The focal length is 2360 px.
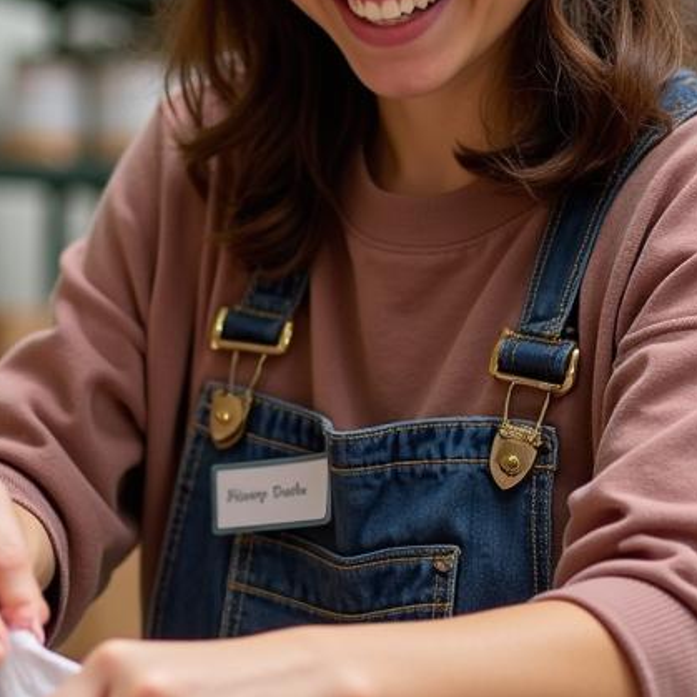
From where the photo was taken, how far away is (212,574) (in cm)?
153

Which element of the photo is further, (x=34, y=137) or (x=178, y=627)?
(x=34, y=137)

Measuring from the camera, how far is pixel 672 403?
122 cm

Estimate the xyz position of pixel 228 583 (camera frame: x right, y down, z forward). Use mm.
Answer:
(-77, 151, 1512)

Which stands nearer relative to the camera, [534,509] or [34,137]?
[534,509]

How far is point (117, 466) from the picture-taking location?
5.07 feet

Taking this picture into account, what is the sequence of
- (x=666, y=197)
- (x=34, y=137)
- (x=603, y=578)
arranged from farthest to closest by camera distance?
(x=34, y=137), (x=666, y=197), (x=603, y=578)

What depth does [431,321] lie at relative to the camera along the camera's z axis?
1.49 metres

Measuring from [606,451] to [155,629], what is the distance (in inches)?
17.8

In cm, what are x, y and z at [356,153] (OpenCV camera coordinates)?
(1, -13, 161)

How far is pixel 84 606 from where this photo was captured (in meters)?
1.51

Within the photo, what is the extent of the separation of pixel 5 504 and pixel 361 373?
1.01 feet

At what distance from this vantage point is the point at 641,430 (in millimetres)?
1219

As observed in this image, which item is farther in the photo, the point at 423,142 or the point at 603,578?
the point at 423,142

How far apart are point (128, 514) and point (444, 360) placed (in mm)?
270

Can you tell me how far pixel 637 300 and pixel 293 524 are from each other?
0.89 feet

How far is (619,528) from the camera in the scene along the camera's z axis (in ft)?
3.82

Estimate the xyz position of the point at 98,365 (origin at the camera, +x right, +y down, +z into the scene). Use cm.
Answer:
(-17, 1, 156)

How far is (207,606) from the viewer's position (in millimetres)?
1536

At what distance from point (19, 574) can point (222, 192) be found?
45 centimetres

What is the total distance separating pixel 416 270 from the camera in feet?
4.95

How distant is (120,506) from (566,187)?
1.24 feet

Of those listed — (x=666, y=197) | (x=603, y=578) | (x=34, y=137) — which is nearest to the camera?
(x=603, y=578)
